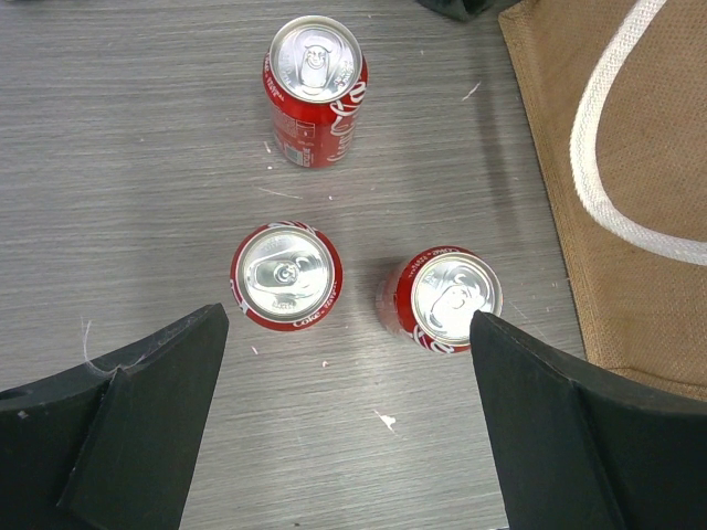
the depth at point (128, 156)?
347 millimeters.

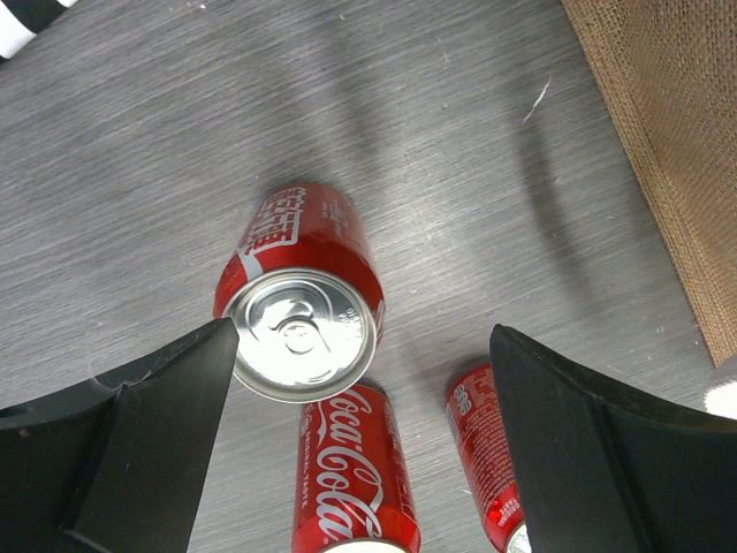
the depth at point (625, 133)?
249 millimeters.

